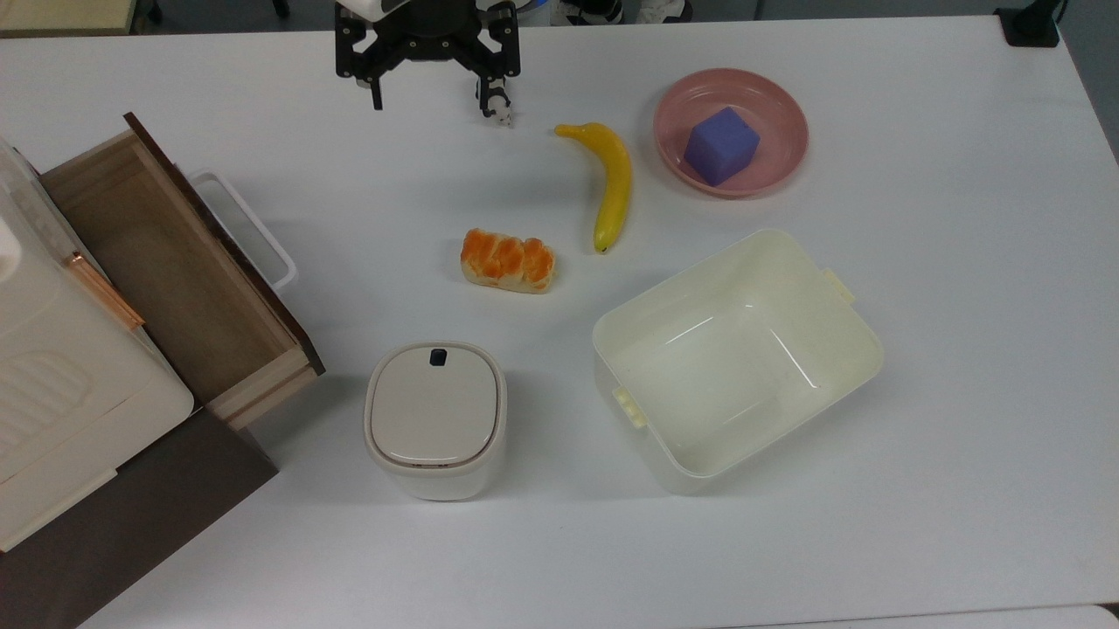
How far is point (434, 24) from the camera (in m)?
0.56
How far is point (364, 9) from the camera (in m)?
0.49
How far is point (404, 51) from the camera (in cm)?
61.0
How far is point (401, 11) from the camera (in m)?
0.56
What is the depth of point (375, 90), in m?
0.66
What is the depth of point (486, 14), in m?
0.61
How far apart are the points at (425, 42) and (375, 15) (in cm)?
12.0
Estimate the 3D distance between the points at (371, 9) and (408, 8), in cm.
6.6
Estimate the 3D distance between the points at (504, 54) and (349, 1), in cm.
17.0
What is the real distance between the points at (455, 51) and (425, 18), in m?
0.06
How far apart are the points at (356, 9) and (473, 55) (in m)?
0.15
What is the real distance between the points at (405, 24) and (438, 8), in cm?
3.1
